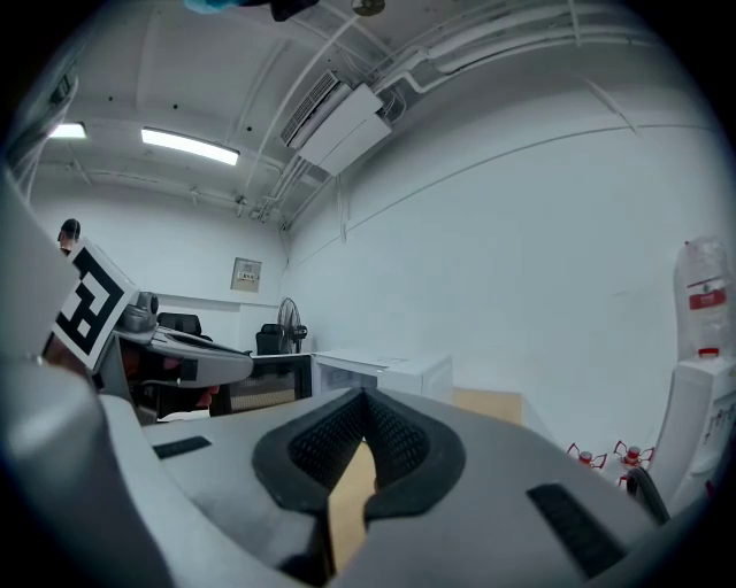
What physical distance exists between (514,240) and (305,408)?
1.10 metres

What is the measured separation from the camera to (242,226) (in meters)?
2.50

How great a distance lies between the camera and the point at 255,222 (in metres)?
2.67

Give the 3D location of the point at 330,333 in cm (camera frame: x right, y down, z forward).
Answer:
(-38.6, 35.4, 177.8)

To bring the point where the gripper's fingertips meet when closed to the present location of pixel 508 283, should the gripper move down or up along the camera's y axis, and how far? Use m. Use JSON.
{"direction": "up", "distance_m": 0.139}

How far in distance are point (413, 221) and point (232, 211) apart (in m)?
3.07

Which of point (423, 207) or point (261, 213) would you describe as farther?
point (261, 213)

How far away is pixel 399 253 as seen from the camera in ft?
4.15

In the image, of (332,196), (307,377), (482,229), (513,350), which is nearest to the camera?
(307,377)

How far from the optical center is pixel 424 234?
1125 mm

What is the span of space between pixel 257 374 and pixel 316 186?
8.633ft

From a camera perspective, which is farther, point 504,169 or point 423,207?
point 423,207

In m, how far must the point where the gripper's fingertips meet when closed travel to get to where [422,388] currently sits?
0.28

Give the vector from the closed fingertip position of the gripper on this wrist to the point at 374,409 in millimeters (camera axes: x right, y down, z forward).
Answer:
(11, 13, -12)

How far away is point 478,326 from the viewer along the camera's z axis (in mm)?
830

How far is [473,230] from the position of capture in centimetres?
89.4

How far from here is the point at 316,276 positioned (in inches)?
83.07

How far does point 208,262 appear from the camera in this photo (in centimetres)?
213.5

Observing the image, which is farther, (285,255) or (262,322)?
(285,255)

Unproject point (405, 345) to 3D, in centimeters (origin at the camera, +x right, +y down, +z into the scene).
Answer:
(25.7, 30.7, 114.2)

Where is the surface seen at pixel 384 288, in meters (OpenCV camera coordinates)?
(0.132, -0.085, 1.329)

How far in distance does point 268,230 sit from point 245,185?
931mm

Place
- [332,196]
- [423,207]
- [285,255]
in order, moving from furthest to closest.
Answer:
[285,255], [332,196], [423,207]

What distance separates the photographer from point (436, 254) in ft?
3.46

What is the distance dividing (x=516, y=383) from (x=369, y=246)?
141.7 centimetres

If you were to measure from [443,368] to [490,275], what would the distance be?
0.67 metres

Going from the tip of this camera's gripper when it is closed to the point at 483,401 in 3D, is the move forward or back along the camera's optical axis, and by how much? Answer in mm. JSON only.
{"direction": "forward", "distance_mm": 514}
